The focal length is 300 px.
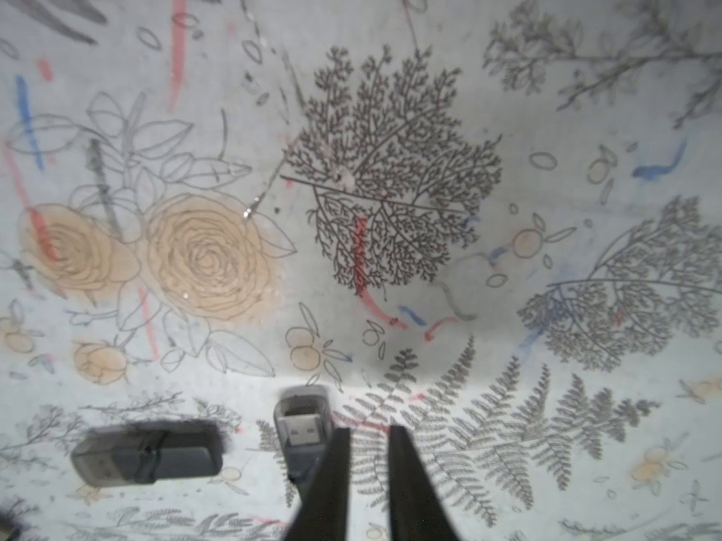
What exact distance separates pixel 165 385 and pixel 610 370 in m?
0.17

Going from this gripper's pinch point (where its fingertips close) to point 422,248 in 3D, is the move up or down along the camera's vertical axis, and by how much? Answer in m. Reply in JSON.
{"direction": "up", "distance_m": 0.057}

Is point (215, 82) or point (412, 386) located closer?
point (215, 82)

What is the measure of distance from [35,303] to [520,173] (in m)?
0.16

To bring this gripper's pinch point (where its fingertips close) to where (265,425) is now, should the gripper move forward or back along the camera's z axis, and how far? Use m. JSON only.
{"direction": "forward", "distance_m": 0.026}

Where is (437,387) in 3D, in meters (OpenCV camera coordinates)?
(0.029, 0.041, 0.114)

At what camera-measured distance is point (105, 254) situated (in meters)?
0.10

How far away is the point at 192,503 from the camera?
0.455ft

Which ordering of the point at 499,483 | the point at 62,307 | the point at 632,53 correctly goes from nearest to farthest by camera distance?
1. the point at 632,53
2. the point at 62,307
3. the point at 499,483

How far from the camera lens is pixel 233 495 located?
5.38 inches

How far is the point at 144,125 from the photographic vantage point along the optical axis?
0.270ft

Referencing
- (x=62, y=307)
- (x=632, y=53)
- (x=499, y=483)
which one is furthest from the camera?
(x=499, y=483)

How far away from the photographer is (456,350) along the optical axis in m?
0.11

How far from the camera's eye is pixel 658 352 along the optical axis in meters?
0.11

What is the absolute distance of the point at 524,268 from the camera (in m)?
0.10

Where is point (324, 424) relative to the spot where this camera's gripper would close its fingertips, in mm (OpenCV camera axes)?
(-17, 4, 20)

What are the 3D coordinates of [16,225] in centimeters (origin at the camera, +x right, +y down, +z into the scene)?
(-10.2, -1.2, 9.3)

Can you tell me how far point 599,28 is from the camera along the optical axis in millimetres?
73

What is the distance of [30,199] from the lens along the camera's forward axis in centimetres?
9.0

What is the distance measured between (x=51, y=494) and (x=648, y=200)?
25.2cm

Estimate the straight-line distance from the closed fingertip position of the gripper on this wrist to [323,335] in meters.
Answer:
0.04

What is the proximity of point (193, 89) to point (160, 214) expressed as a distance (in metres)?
0.03

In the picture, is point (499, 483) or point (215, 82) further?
point (499, 483)

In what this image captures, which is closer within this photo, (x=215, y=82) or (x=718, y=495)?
(x=215, y=82)

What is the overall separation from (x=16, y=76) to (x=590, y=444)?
220mm

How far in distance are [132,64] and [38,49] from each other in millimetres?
22

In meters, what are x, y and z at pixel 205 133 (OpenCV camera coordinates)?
(-0.042, -0.035, 0.083)
